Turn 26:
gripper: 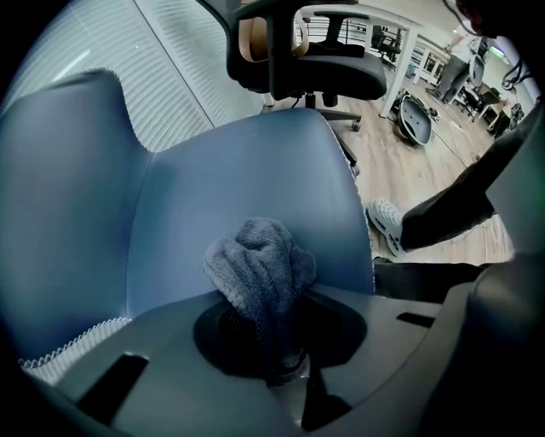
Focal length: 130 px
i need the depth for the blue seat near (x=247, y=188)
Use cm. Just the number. 14.7
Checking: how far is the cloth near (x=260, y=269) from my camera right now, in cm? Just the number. 7.5
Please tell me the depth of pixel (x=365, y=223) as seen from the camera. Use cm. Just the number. 11.1
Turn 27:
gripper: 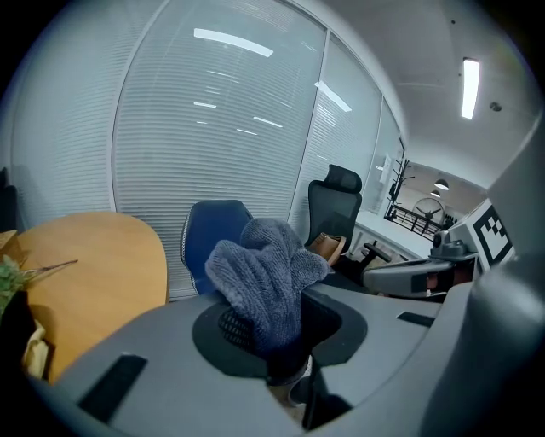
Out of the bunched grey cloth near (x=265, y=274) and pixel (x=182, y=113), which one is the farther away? pixel (x=182, y=113)
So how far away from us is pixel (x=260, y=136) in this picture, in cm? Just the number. 60.7
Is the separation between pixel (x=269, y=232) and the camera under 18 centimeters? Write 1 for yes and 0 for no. 1
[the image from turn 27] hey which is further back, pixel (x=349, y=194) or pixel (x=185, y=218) pixel (x=349, y=194)
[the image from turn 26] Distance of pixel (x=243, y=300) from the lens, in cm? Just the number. 6.4
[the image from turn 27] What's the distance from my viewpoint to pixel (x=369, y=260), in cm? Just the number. 80.7
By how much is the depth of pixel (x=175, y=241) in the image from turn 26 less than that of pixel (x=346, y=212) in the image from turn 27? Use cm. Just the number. 76.6
